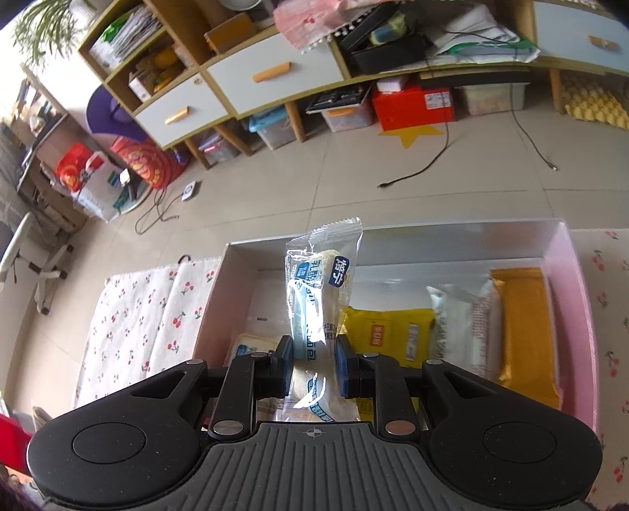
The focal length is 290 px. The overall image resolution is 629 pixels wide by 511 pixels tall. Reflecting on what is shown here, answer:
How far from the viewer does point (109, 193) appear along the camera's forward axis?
1299 millimetres

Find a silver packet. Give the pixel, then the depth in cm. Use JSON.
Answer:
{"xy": [458, 330], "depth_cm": 14.7}

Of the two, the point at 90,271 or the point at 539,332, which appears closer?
the point at 539,332

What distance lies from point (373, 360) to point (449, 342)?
78 millimetres

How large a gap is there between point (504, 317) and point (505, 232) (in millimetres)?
54

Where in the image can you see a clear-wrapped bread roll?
[320, 291]

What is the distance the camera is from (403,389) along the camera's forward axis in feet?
0.238

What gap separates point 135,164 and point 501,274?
4.684 feet

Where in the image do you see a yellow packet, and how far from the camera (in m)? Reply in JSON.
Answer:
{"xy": [387, 334], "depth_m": 0.167}

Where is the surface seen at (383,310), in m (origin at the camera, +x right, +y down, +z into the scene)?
(0.047, 0.028, 0.201)

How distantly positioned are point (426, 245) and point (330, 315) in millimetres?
95

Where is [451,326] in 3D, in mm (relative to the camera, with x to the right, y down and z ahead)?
(76, 31, 150)

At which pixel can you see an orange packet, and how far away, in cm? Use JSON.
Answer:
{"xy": [525, 330], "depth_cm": 13.6}

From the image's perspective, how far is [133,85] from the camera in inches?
28.82

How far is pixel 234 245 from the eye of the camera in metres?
0.225

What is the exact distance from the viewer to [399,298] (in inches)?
7.90

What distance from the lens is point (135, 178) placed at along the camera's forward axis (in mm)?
1290

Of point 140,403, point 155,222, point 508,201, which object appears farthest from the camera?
point 155,222

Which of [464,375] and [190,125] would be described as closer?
[464,375]

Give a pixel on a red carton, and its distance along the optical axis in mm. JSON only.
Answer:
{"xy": [413, 102], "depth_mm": 684}

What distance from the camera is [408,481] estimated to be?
4.1 centimetres

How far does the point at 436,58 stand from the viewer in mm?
547
